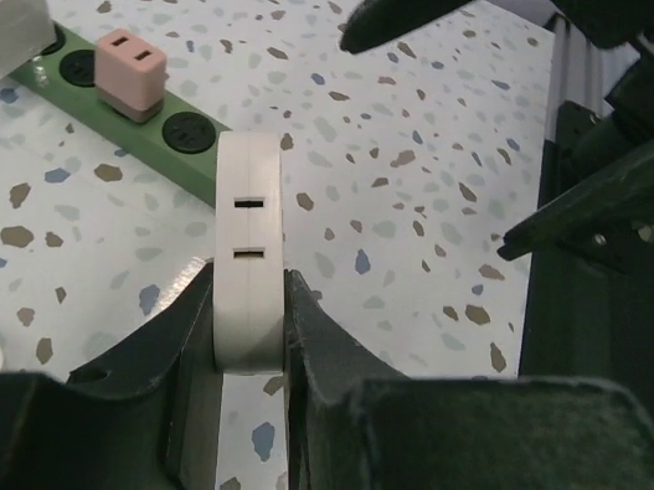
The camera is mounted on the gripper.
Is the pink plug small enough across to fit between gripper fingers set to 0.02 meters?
no

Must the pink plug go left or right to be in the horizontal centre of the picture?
right

